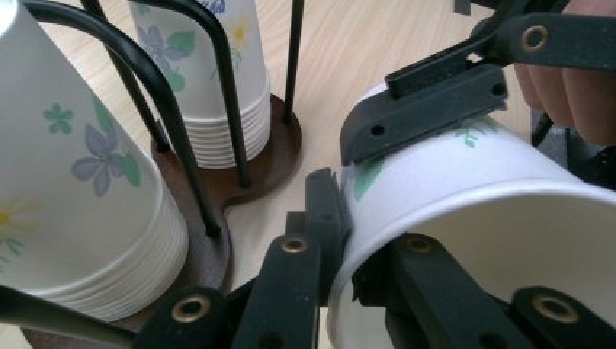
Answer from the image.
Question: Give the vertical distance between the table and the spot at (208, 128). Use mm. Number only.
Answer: 53

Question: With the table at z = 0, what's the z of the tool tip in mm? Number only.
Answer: 94

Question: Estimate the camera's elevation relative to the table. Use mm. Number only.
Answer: 191

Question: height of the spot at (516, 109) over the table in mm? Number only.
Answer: 0

